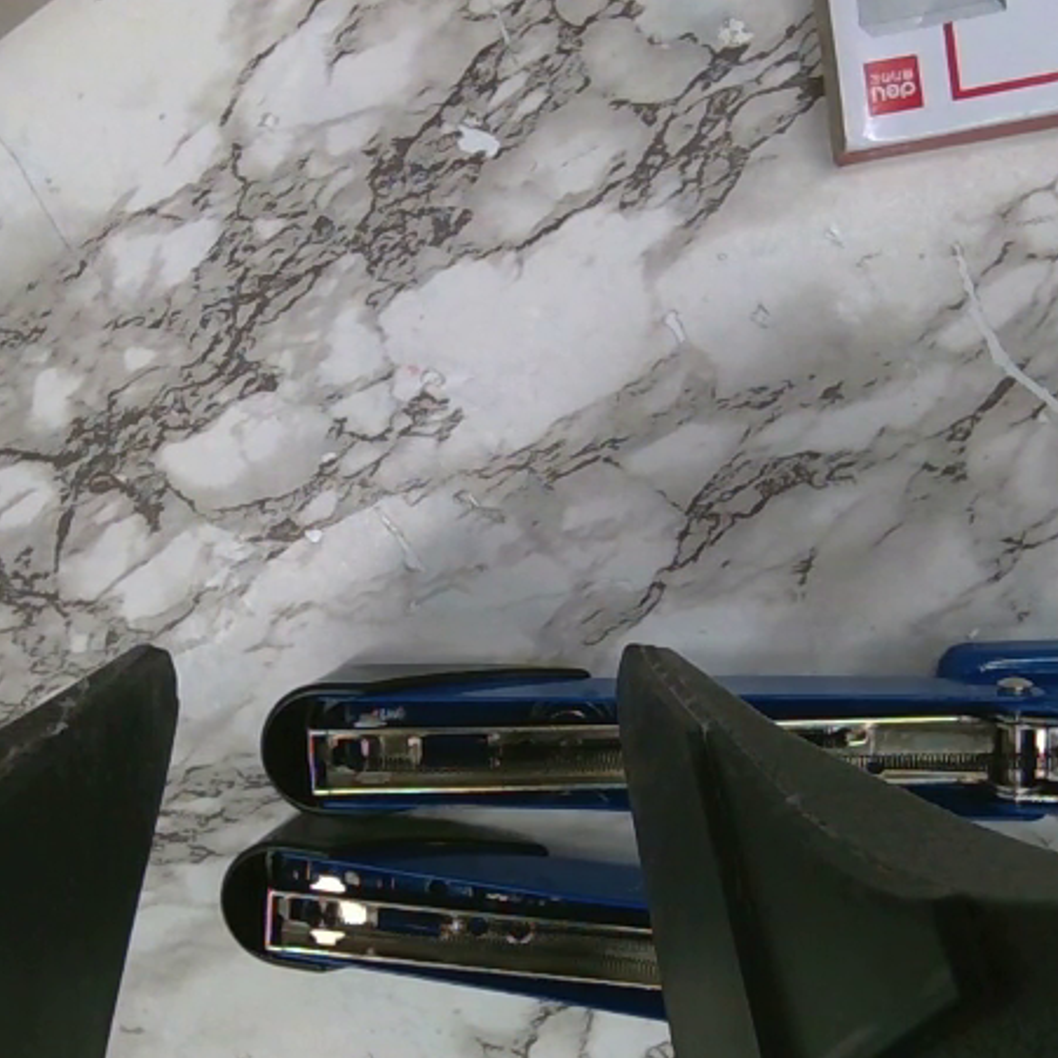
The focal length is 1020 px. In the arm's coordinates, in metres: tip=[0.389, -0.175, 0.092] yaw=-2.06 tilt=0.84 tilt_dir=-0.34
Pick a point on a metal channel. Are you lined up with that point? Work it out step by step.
Metal channel: at (341, 927)
Spot straight below the gripper: (471, 611)
Offset right in the picture ≈ -0.023 m
Offset up in the picture ≈ -0.062 m
Picture right, in the arm's axes = (cos(yaw), sin(yaw)) = (cos(-2.06), sin(-2.06)) = (-0.470, -0.883)
Picture up, in the arm's axes = (-sin(yaw), cos(yaw)) = (0.883, -0.470)
Move = offset right × picture right + offset up × picture up = -0.023 × (-0.470, -0.883) + (-0.062) × (0.883, -0.470) = (-0.044, 0.049) m
Target = tip + move = (0.389, -0.175) + (-0.044, 0.049) = (0.345, -0.126) m
Length of the move = √((-0.044)² + 0.049²) = 0.066 m
Lined up (within 0.02 m)? 0.066 ≥ 0.02, so no
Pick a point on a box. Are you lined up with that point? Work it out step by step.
Box: at (977, 52)
Spot straight below the gripper: (471, 611)
Offset right in the picture ≈ 0.098 m
Offset up in the picture ≈ 0.108 m
Picture right, in the arm's axes = (cos(yaw), sin(yaw)) = (cos(-2.06), sin(-2.06)) = (-0.470, -0.883)
Picture up, in the arm's axes = (-sin(yaw), cos(yaw)) = (0.883, -0.470)
Move = offset right × picture right + offset up × picture up = 0.098 × (-0.470, -0.883) + 0.108 × (0.883, -0.470) = (0.049, -0.137) m
Target = tip + move = (0.389, -0.175) + (0.049, -0.137) = (0.438, -0.312) m
Length of the move = √(0.049² + (-0.137)²) = 0.145 m
Lined up (within 0.02 m)? 0.145 ≥ 0.02, so no
